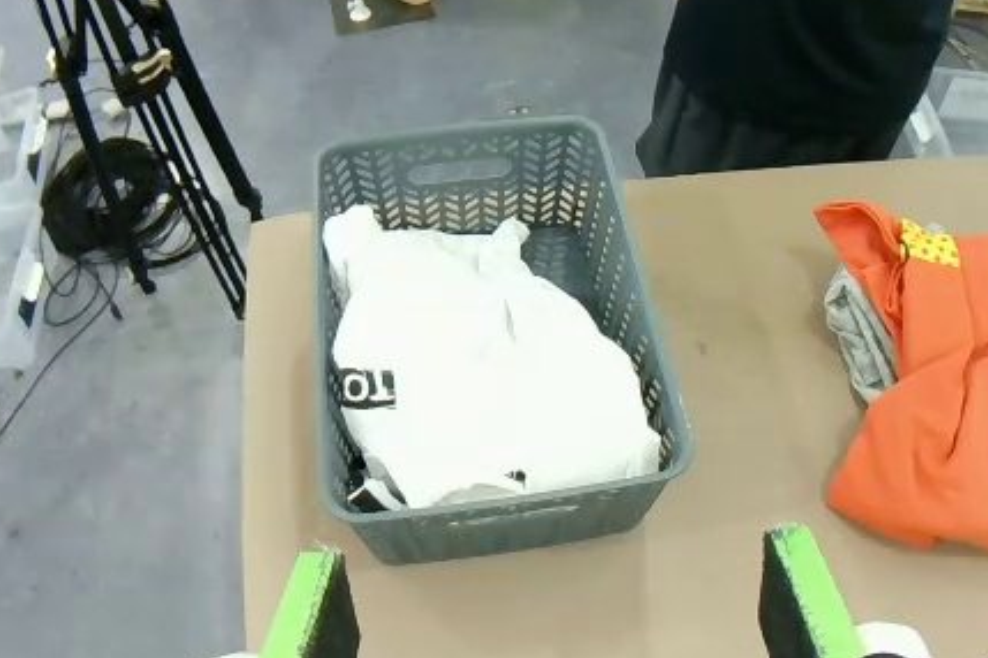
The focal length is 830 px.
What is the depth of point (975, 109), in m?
2.127
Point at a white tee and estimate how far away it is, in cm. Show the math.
Position in the image: (473, 380)
Edges: (331, 364), (596, 329)
Apparent size = sqrt((596 - 331)**2 + (364 - 329)**2) = 267 px
Physical size ~ 17.9 cm
Distance = focal length * physical size / apparent size = 830 * 17.9 / 267 = 55.6 cm
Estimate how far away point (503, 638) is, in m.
0.541
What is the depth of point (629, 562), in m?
0.575
